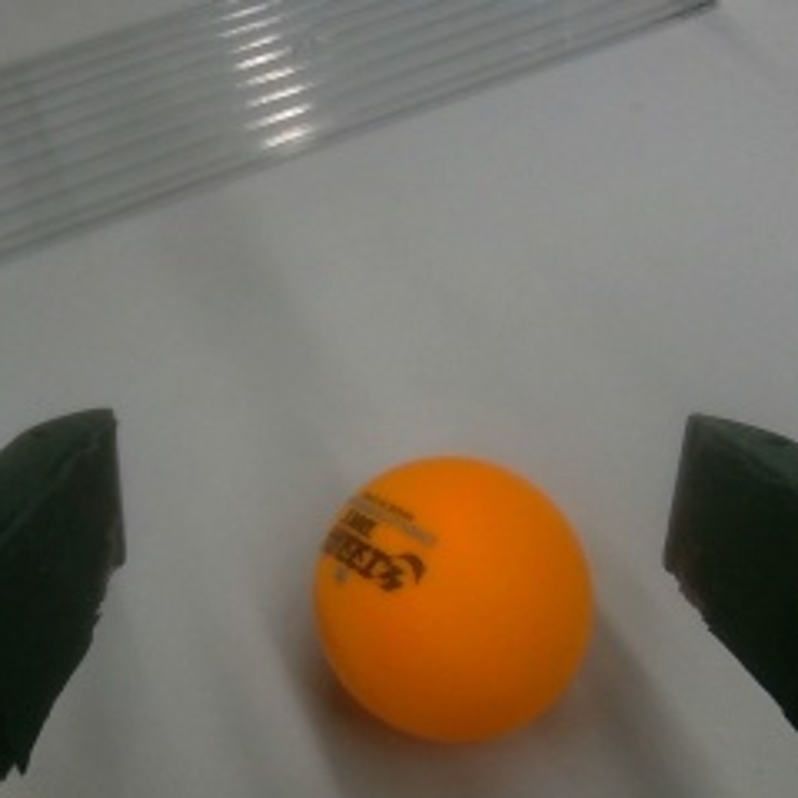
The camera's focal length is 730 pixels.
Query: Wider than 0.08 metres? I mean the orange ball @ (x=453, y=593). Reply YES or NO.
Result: NO
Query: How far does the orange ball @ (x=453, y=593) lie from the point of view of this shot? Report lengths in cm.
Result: Estimated at 9.0 centimetres.
